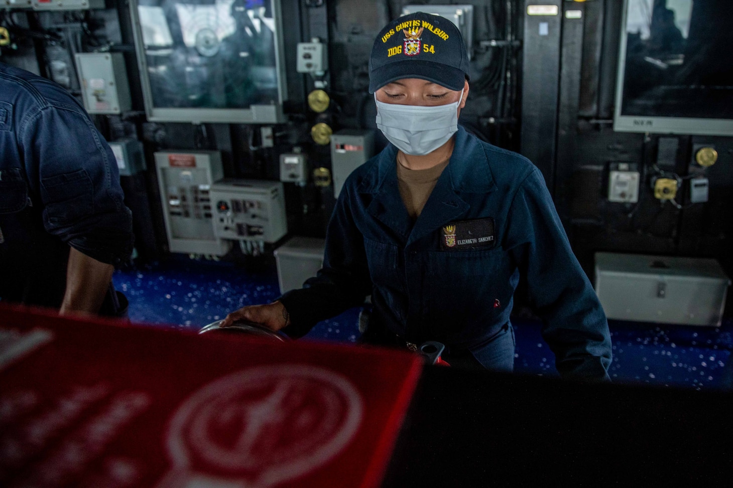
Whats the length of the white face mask It measures roughly 0.18m.
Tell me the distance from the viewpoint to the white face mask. Depth: 1.63m.
